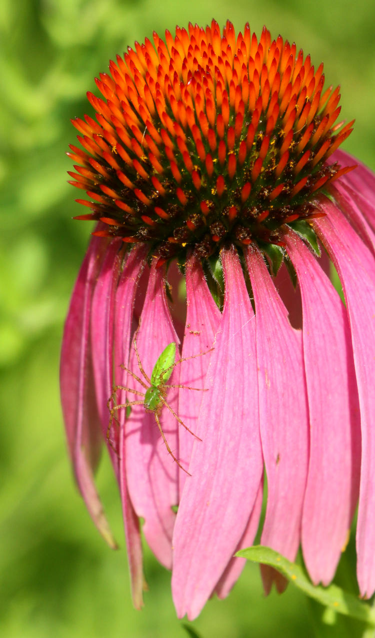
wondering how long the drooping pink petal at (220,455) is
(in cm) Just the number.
4.3
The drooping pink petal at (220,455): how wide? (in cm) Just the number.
0.8
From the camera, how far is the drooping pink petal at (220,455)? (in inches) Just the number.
4.4
